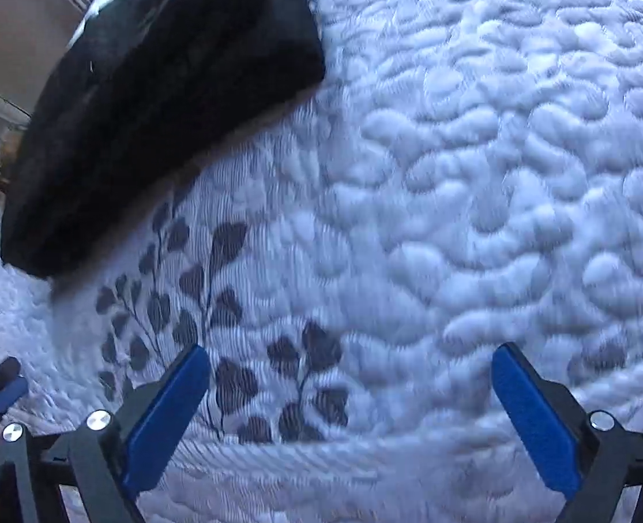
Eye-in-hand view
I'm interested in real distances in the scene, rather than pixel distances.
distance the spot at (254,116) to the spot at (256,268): 9.4 cm.
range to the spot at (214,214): 18.8 cm.
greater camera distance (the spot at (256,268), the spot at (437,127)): The spot at (256,268).
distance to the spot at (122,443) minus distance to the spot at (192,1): -7.2 cm.
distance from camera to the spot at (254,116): 19.6 cm.
